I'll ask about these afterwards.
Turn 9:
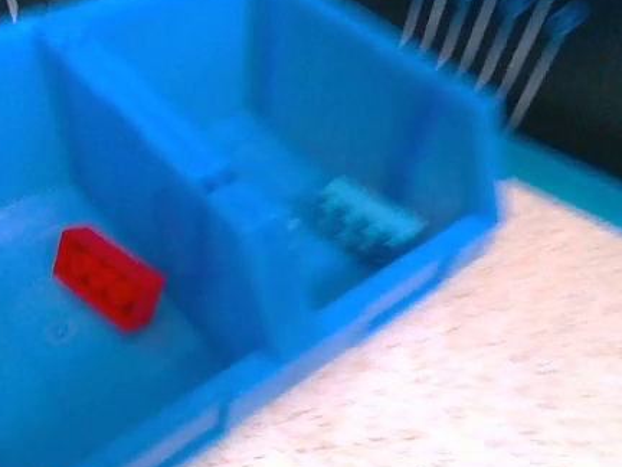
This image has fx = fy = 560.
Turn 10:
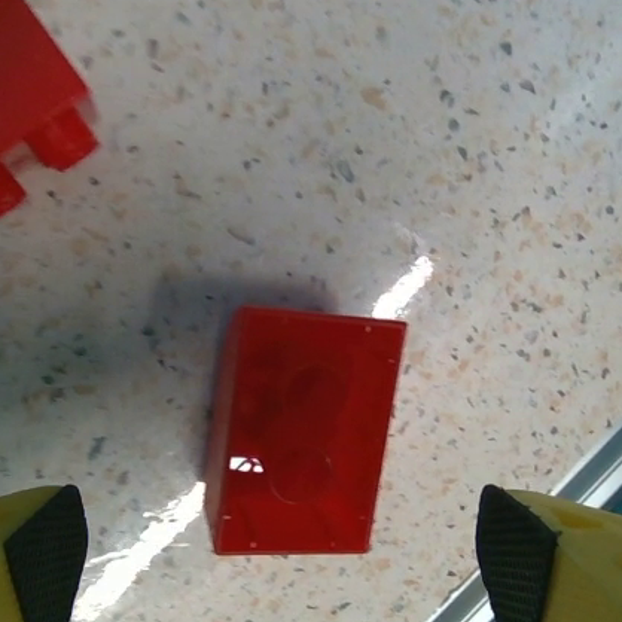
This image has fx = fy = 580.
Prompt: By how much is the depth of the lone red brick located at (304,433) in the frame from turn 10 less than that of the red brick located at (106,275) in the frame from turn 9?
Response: 19.9 cm

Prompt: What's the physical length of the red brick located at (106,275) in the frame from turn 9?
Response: 6.9 cm

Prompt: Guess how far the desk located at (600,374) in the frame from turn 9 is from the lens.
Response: 32.3 cm

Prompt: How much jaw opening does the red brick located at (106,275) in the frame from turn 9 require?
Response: 3.8 cm

